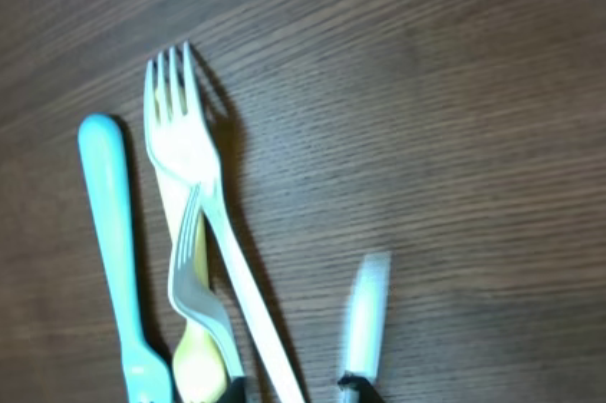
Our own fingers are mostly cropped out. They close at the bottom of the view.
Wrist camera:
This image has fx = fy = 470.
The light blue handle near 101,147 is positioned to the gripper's left.
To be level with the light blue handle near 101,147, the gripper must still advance 122 millimetres.
